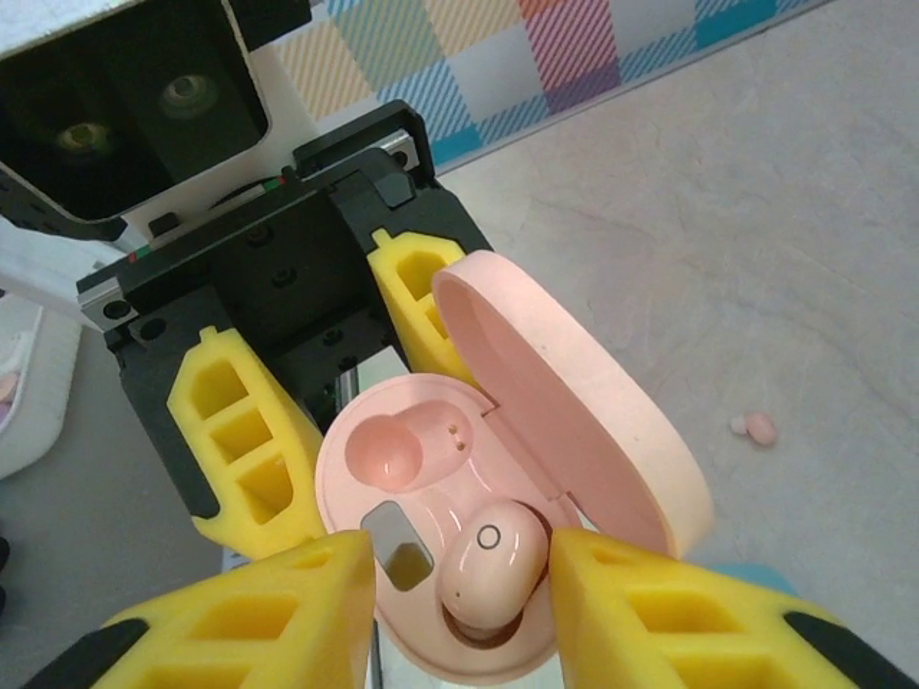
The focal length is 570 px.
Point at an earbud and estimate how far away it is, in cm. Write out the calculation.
Position in the image: (493, 567)
Edges: (459, 624), (527, 509)
Span in the image = √((527 - 459)² + (624 - 509)²) = 134 px
Physical span ≈ 2.1 cm
Distance from the camera = focal length · physical span / span in the image = 570 · 2.1 / 134 = 8.9 cm
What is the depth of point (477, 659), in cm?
9.2
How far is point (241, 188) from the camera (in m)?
0.140
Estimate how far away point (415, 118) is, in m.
0.148
